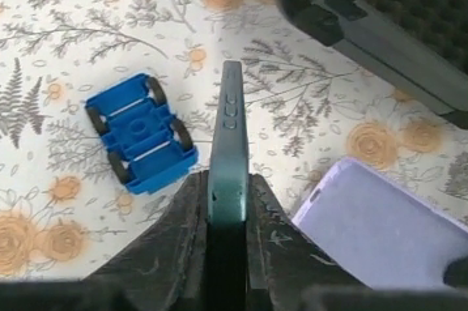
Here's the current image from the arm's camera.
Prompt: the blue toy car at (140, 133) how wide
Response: roughly 5.4 cm

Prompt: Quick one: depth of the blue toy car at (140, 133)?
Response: roughly 39.7 cm

